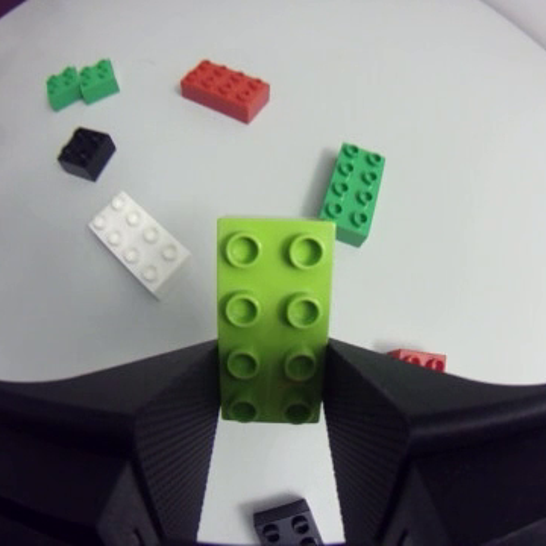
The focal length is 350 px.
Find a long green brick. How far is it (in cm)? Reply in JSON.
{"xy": [354, 193], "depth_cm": 20.7}
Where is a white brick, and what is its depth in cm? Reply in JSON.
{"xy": [144, 241], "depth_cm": 18.7}
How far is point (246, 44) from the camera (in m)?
0.28
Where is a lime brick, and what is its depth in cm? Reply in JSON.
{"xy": [276, 310], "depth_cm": 9.7}
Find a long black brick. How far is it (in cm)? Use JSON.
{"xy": [293, 520], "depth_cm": 14.5}
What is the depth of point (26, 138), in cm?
23.2
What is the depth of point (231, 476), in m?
0.16
